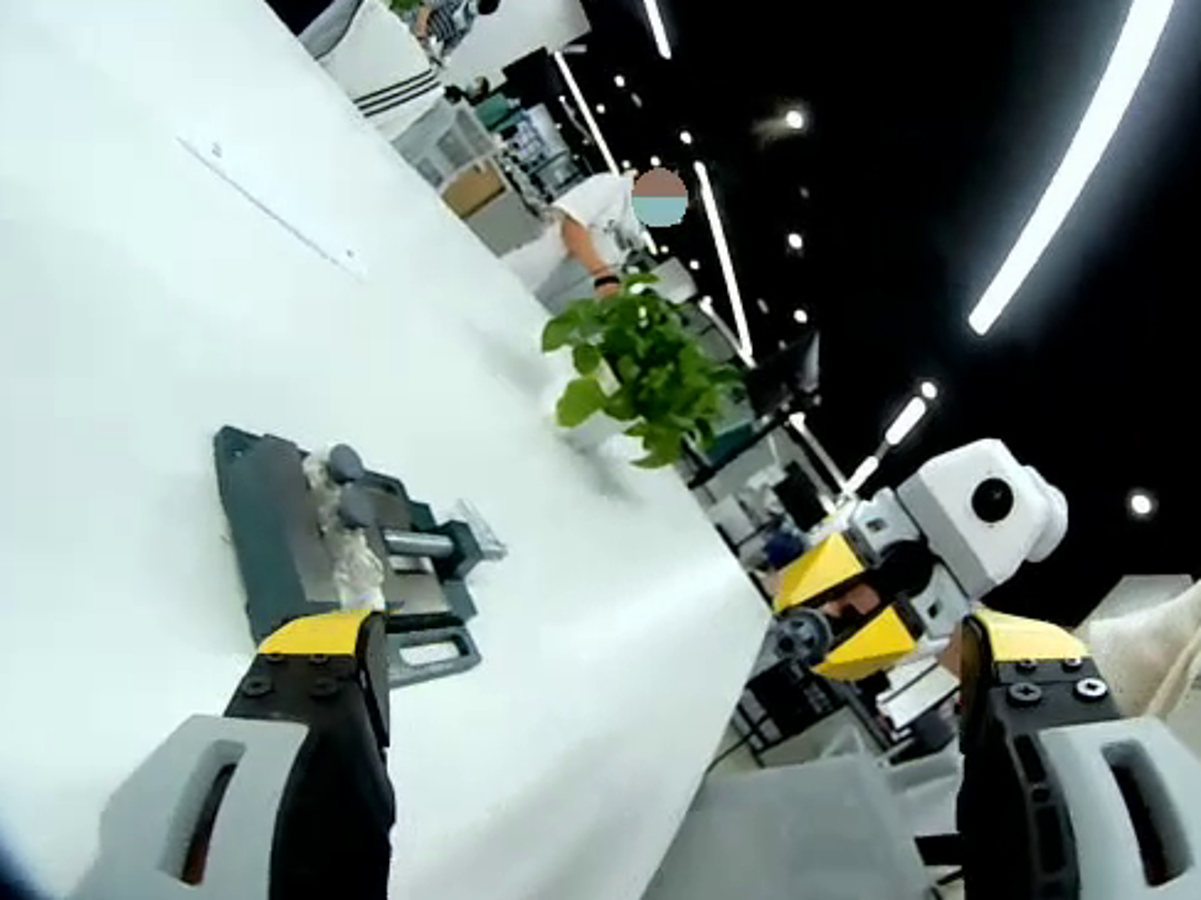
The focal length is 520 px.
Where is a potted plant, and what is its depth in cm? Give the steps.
Location: (642, 373)
Edge pixels: (565, 307), (687, 439)
Size in the image = √((687 − 565)² + (439 − 307)²) = 180 px
Physical size ≈ 28.8 cm
Distance = focal length × physical size / size in the image = 520 × 28.8 / 180 = 83.2 cm
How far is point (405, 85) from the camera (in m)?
0.857
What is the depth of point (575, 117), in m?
5.462
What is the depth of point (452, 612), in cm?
26.1
